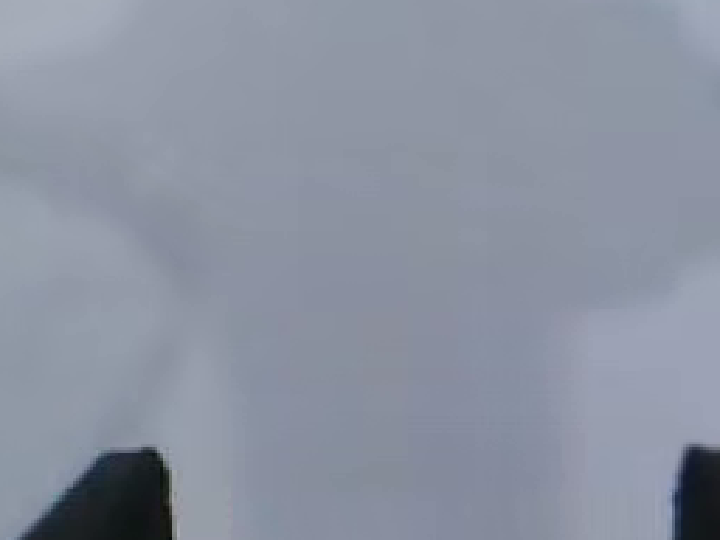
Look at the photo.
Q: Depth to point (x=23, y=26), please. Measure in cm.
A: about 29.5 cm
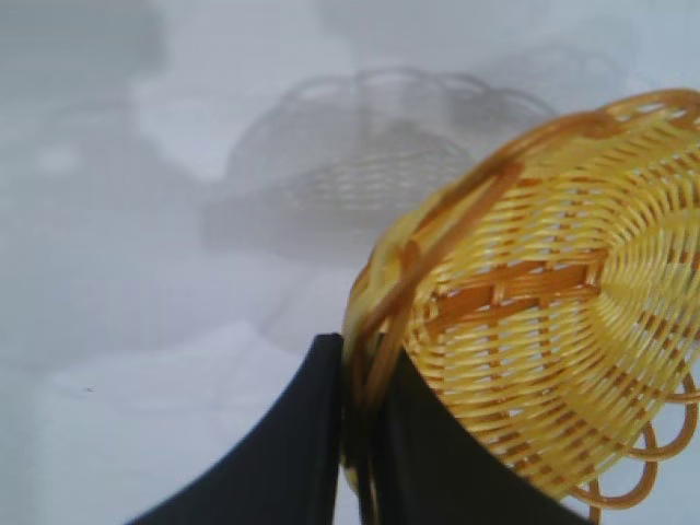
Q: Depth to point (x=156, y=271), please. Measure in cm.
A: about 22.6 cm
